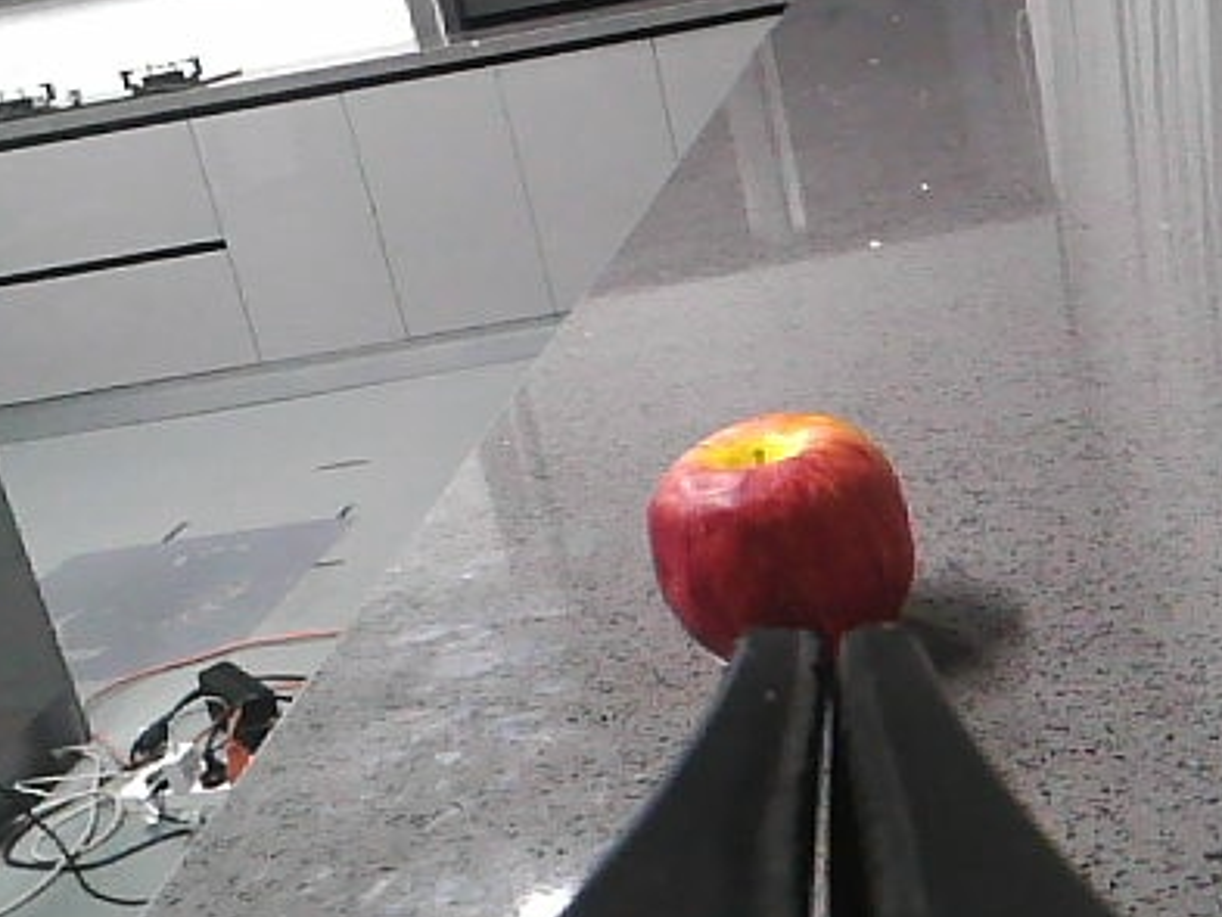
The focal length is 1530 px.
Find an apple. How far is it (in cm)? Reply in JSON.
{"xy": [782, 517], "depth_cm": 39.1}
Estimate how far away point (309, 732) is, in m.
0.442
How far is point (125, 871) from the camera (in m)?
2.026
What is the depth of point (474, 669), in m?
0.460
